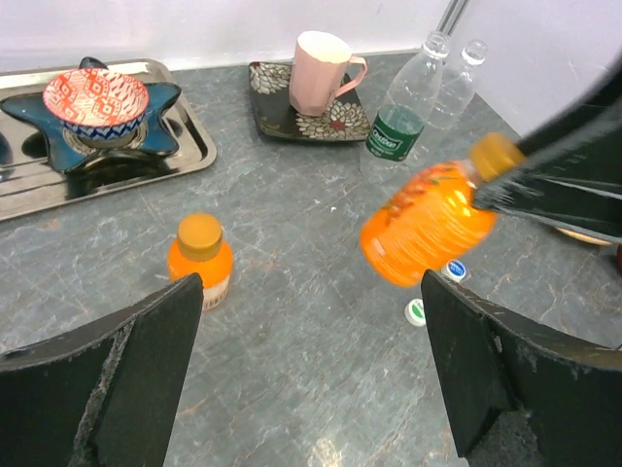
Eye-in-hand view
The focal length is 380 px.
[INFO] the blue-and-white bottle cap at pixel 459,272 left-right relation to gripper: right
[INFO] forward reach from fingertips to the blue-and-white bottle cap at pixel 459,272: 8.3 inches
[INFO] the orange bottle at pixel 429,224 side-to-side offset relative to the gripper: 2.9 inches right
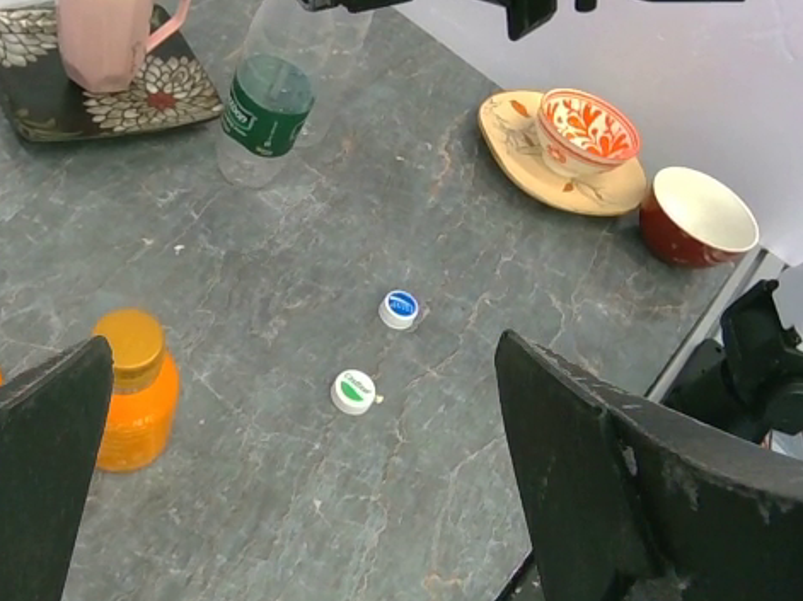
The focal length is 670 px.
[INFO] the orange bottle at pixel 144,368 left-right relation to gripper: left
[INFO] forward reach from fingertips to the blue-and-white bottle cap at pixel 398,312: 9.6 inches
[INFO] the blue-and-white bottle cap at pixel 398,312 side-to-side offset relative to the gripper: 2.9 inches right
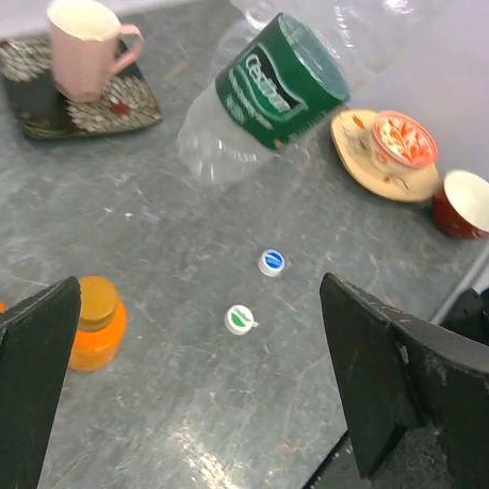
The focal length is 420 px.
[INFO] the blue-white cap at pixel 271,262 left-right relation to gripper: right
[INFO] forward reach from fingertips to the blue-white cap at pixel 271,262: 9.0 inches
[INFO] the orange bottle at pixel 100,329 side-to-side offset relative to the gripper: 3.3 inches left
